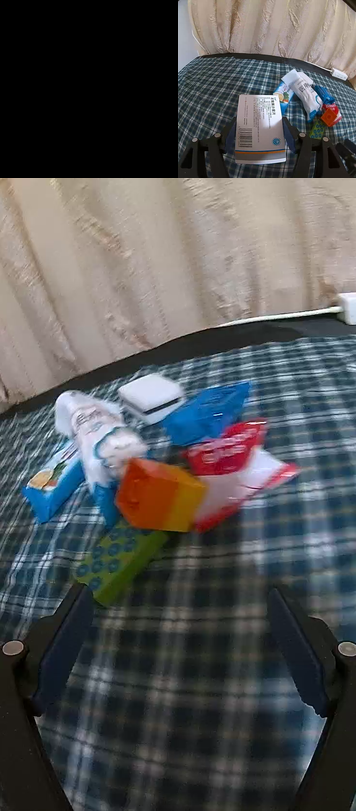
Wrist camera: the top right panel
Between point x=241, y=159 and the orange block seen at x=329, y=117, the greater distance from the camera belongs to the orange block seen at x=329, y=117.
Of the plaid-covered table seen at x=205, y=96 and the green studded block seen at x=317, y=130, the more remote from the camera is the plaid-covered table.
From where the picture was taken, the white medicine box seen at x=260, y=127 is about 9.8 cm away.
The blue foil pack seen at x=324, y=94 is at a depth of 20.2 cm.
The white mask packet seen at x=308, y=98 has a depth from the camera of 17.9 cm.
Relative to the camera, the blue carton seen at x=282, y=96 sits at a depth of 20.2 cm.
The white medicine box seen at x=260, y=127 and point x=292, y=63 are 37.4 cm apart.
